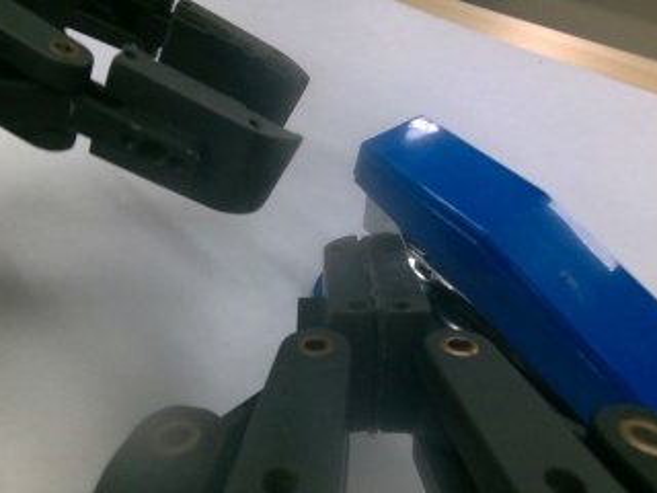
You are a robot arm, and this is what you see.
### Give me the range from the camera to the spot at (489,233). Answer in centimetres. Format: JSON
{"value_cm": 9.4}

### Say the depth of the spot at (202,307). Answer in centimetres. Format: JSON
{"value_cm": 14.8}

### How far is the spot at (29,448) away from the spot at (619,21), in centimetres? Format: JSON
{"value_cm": 141.5}

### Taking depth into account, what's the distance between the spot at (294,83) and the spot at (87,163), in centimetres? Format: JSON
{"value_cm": 12.8}

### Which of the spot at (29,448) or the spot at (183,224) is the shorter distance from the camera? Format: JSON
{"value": "spot at (29,448)"}

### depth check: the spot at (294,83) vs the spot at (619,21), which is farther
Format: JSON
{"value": "spot at (619,21)"}

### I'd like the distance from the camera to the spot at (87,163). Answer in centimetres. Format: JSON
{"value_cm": 20.4}

